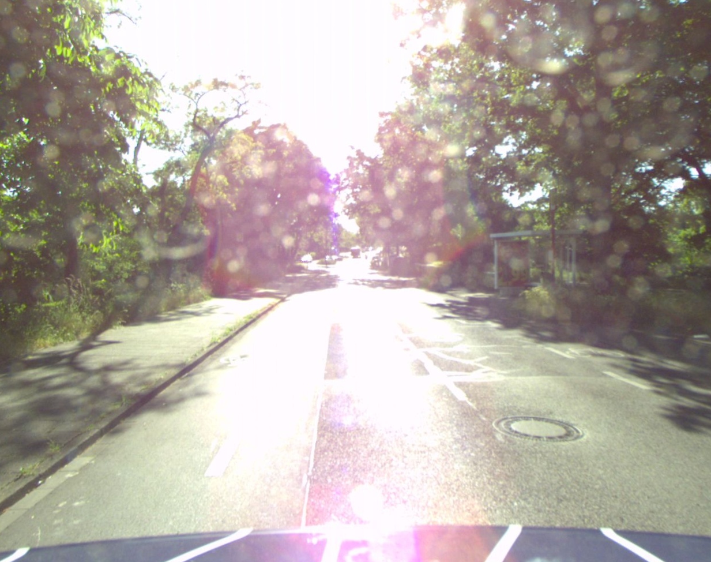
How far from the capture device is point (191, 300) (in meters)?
17.7

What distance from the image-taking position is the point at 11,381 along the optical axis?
703cm

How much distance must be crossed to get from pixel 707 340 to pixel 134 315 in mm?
12343

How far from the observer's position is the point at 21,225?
11.8 metres

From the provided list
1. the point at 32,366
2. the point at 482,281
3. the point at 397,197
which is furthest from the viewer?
the point at 397,197

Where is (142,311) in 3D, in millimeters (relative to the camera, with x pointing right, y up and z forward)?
(-5616, -781, 13555)

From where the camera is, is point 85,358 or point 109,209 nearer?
point 85,358

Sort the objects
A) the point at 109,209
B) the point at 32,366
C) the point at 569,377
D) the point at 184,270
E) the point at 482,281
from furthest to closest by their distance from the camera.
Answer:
the point at 482,281
the point at 184,270
the point at 109,209
the point at 32,366
the point at 569,377

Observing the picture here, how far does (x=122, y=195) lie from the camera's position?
11.7 metres

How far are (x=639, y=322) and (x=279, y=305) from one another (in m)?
11.5

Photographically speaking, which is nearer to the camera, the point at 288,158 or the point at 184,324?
the point at 184,324

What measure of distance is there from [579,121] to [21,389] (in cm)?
1341

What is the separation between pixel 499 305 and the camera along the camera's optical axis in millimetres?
17160

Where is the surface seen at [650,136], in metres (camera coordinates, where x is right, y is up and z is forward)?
(11.79, 5.83, 21.36)

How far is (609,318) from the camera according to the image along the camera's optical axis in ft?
39.9

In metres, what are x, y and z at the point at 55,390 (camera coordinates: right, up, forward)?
(-3.79, -1.37, 6.49)

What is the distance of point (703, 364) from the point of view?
8.22 metres

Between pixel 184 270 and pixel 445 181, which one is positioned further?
pixel 445 181

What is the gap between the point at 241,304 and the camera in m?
18.5

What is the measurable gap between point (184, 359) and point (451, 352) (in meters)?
4.58

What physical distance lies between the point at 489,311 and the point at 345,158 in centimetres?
3393

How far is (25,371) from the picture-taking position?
756cm

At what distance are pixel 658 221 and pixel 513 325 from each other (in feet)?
80.6
